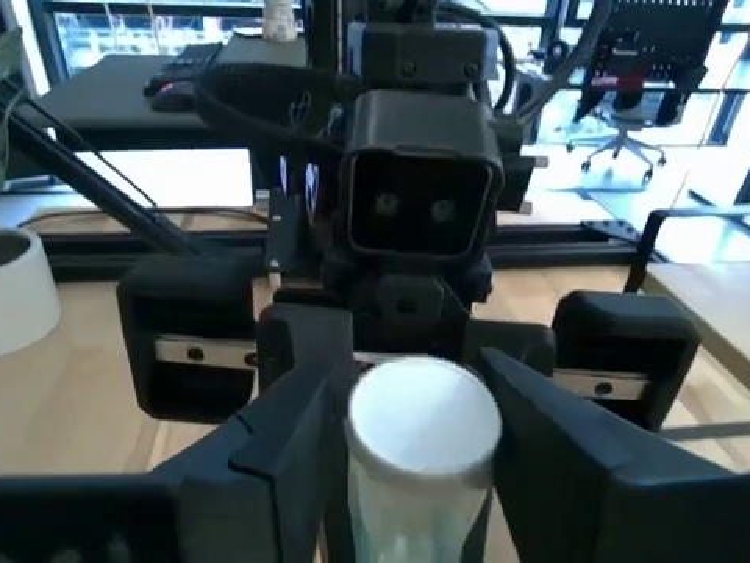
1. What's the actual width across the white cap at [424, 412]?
2.6 centimetres
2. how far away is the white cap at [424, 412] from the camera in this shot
8.7 centimetres
